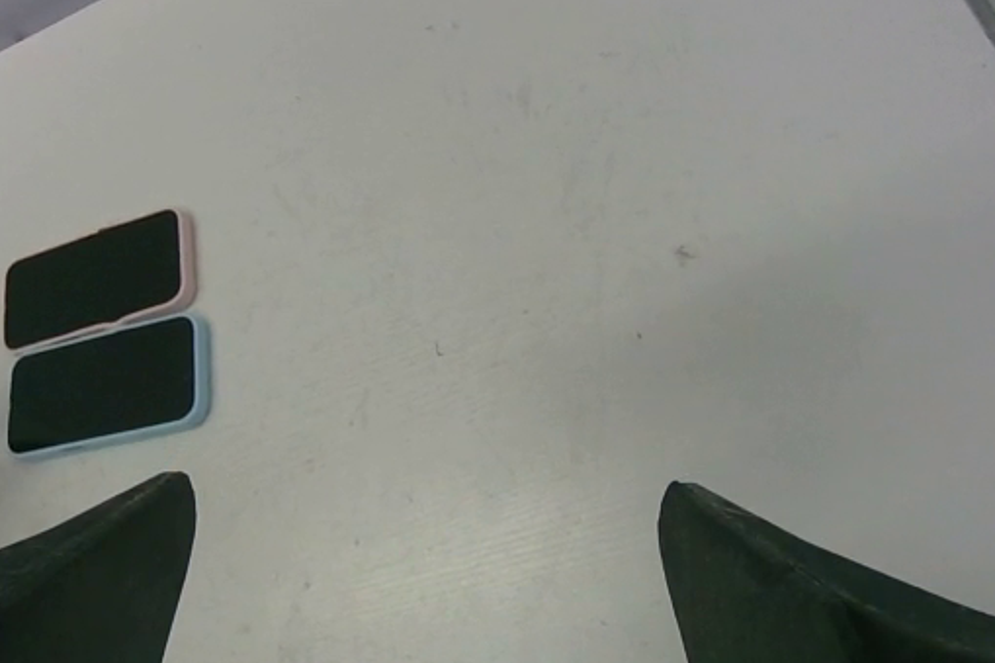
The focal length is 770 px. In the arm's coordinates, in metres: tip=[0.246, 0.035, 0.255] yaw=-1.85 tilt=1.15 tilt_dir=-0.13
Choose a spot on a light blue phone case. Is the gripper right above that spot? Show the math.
Light blue phone case: pixel (200, 409)
Spot straight below the gripper: (590, 559)
Error right in the image ≈ -0.232 m
Error up in the image ≈ 0.093 m
Image right, in the arm's axes = (cos(yaw), sin(yaw)) = (cos(-1.85), sin(-1.85)) = (-0.276, -0.961)
Image up, in the arm's axes = (-sin(yaw), cos(yaw)) = (0.961, -0.276)
Move = error right × image right + error up × image up = -0.232 × (-0.276, -0.961) + 0.093 × (0.961, -0.276) = (0.153, 0.197) m
Goal = tip + move = (0.246, 0.035) + (0.153, 0.197) = (0.399, 0.232) m
Distance to move = √(0.153² + 0.197²) = 0.249 m
Lined up (within 0.02 m)? 0.249 ≥ 0.02, so no
